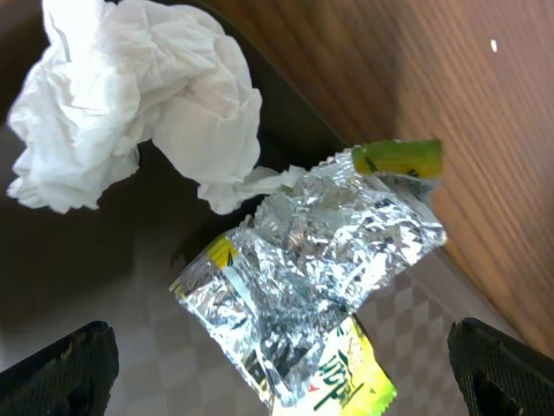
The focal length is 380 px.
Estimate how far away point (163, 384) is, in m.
0.133
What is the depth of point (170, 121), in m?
0.094
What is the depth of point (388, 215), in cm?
11.8
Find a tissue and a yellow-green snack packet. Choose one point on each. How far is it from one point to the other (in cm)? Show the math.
Tissue: pixel (140, 79), depth ~ 8.5 cm
Yellow-green snack packet: pixel (352, 388), depth ~ 16.7 cm
Gap in the image plane ~ 12.8 cm
Depth gap = 16.7 - 8.5 = 8.2 cm
Distance = sqrt(gap in the image plane**2 + depth gap**2) = sqrt(12.8**2 + 8.2**2) = 15.2 cm
